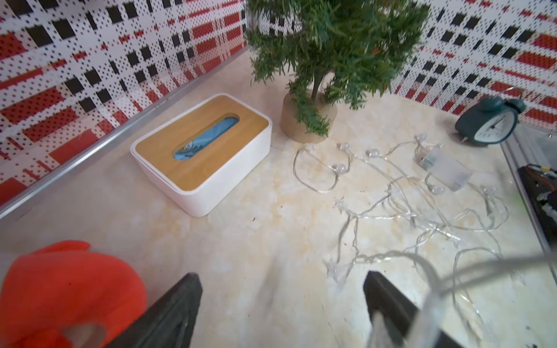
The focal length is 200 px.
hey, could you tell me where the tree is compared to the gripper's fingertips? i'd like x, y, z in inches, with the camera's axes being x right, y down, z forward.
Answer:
(3.3, -7.4, 4.8)
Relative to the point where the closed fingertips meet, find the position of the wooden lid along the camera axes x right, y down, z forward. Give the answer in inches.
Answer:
(-4.6, -1.9, 6.0)
